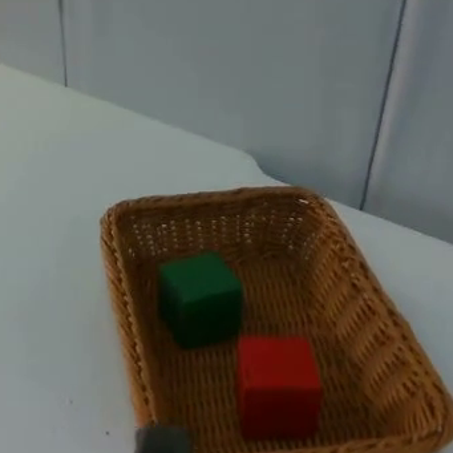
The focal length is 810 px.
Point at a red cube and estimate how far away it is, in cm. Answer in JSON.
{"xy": [279, 389], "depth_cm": 51.9}
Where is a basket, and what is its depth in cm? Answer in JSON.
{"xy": [388, 415], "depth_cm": 54.6}
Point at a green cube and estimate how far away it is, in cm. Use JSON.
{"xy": [199, 299], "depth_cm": 59.1}
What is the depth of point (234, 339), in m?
0.630
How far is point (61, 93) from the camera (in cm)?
99.3
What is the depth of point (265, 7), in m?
0.769
